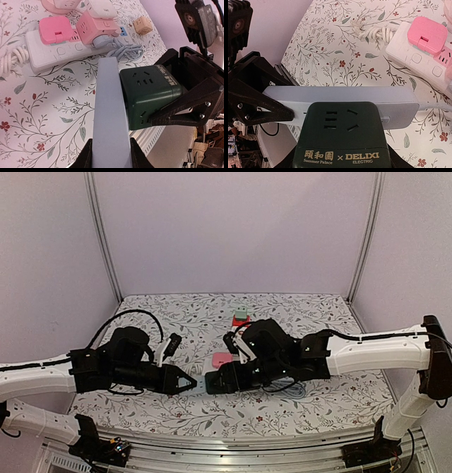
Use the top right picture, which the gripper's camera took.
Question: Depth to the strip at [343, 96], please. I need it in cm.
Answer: 10.4

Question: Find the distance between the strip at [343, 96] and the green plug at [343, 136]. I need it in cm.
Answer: 4.4

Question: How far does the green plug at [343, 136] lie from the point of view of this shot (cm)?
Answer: 6.5

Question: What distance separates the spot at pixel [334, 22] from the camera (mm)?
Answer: 344

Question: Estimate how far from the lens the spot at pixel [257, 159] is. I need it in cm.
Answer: 234.0

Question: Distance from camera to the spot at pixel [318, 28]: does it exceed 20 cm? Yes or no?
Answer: Yes.

